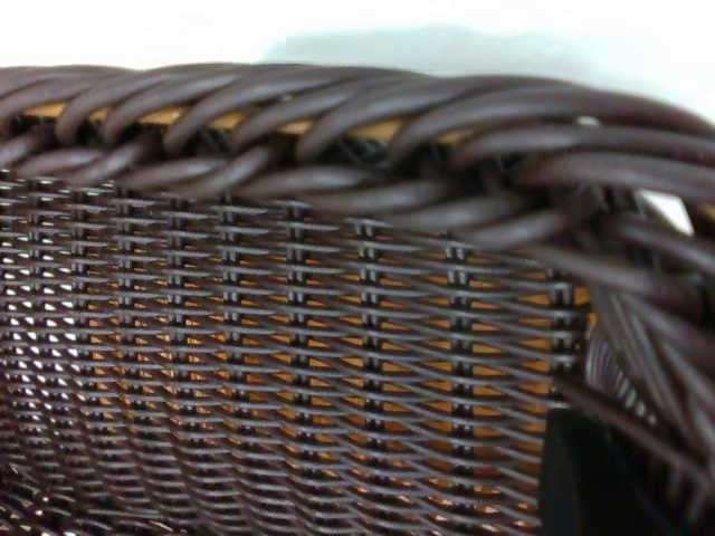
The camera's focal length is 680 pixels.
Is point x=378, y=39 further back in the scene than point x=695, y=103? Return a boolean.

true

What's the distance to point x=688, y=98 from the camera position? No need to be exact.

0.27 m

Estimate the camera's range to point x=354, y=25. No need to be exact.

0.35 m

